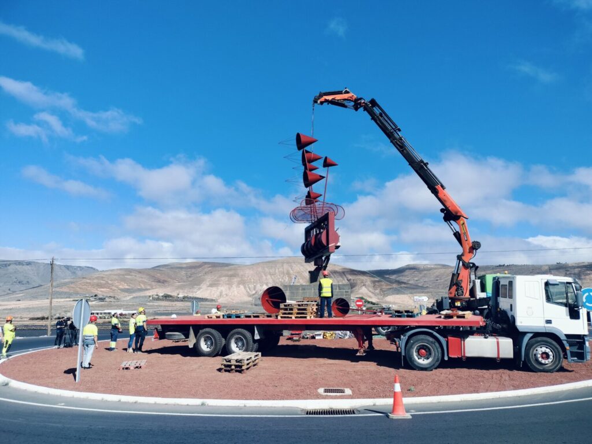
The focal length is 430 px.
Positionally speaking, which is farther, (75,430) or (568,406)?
(568,406)

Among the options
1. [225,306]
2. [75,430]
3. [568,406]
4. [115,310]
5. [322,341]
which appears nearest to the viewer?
[75,430]

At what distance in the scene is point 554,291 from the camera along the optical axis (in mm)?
13727

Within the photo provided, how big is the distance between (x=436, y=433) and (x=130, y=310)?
5379 cm

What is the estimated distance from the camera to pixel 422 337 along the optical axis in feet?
45.9

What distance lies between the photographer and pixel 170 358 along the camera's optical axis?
17000 mm

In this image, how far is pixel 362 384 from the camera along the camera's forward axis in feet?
39.0

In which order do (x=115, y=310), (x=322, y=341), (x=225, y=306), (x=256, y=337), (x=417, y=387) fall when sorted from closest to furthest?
(x=417, y=387) < (x=256, y=337) < (x=322, y=341) < (x=115, y=310) < (x=225, y=306)

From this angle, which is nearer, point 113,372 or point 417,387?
point 417,387

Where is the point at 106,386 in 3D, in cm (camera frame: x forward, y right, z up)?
(1188, -520, -450)

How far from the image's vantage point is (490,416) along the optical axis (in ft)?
28.1

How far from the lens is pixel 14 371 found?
14.4m

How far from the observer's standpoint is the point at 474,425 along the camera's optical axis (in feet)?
26.1

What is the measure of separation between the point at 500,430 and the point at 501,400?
2784 mm

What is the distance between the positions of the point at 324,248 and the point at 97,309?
4859 cm

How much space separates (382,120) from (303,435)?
17.3 meters

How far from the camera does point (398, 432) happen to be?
24.6ft

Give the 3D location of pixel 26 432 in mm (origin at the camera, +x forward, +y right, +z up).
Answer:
(7730, -4803, -3753)

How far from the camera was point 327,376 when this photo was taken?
516 inches

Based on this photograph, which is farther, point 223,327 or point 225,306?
point 225,306

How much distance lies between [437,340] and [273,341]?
728cm

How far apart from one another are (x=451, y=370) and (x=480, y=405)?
4.46 metres

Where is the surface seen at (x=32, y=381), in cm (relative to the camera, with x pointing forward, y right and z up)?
(1276, -776, -468)
